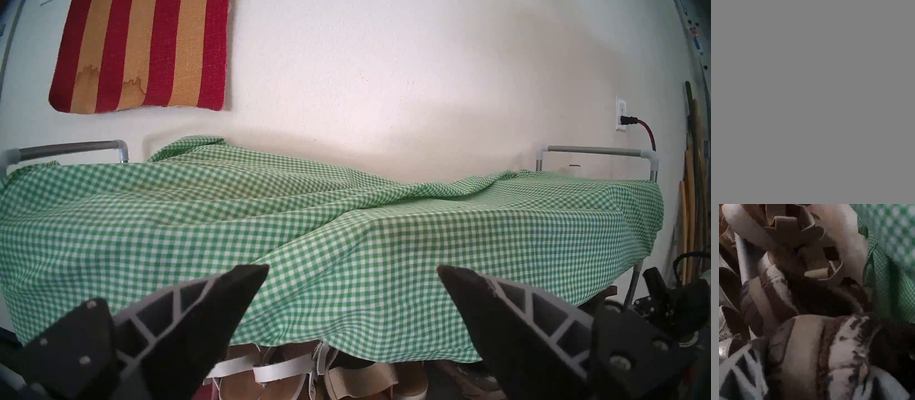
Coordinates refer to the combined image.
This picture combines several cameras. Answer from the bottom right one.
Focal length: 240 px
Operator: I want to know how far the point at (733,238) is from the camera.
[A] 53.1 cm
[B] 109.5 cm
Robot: A
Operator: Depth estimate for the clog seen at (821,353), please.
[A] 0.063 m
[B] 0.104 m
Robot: B
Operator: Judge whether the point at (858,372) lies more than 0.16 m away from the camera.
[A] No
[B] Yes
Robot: A
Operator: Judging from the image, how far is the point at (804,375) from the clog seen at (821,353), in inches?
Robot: 0.5 in
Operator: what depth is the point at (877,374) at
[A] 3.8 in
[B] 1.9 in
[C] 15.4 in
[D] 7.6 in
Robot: A
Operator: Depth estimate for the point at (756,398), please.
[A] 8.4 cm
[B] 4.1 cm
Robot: A
